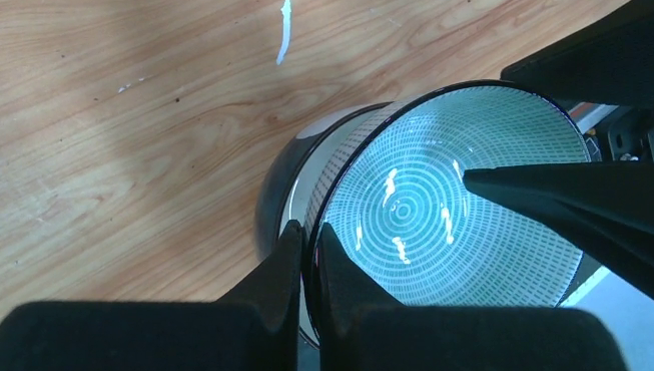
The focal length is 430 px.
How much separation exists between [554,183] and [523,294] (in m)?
0.067

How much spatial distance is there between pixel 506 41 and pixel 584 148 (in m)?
0.156

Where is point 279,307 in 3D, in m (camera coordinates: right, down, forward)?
(-0.009, 0.022, 0.079)

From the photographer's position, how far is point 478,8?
26.4 centimetres

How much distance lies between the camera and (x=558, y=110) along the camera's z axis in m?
0.139

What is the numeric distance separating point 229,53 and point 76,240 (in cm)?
10.9

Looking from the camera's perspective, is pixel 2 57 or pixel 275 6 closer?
pixel 2 57

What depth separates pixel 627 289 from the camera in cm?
37.1

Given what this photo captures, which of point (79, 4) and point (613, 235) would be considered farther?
point (79, 4)

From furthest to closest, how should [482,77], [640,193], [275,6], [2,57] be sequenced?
[482,77], [275,6], [2,57], [640,193]

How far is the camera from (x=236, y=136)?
0.210 m

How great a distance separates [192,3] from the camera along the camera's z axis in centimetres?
19.3

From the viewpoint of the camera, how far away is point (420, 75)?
25.2 centimetres

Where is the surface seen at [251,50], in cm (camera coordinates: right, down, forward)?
(-3.7, -6.6, 20.8)

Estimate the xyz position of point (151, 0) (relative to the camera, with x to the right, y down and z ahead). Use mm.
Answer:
(-77, -82, 186)

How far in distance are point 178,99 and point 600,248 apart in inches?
6.86

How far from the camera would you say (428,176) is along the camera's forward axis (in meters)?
0.170

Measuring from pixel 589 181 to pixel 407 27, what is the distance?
16.4 centimetres

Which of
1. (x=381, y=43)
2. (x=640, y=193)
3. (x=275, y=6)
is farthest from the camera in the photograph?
(x=381, y=43)

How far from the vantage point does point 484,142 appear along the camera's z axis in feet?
0.534

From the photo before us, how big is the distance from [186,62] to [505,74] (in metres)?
0.136

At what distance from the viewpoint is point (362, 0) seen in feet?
0.754

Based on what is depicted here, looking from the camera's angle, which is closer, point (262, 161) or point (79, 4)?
point (79, 4)
